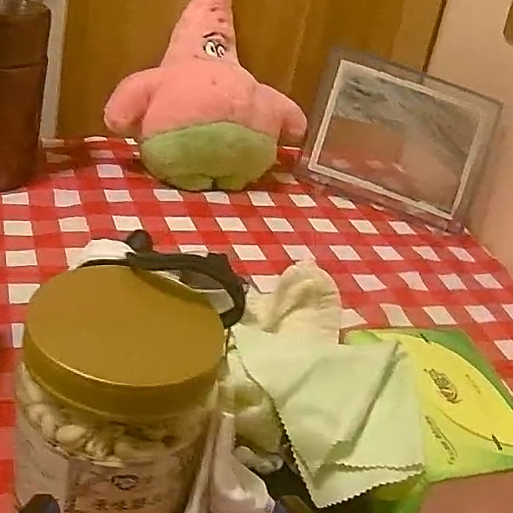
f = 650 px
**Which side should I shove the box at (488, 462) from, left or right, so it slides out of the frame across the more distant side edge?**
right

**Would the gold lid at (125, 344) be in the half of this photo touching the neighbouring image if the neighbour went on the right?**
no

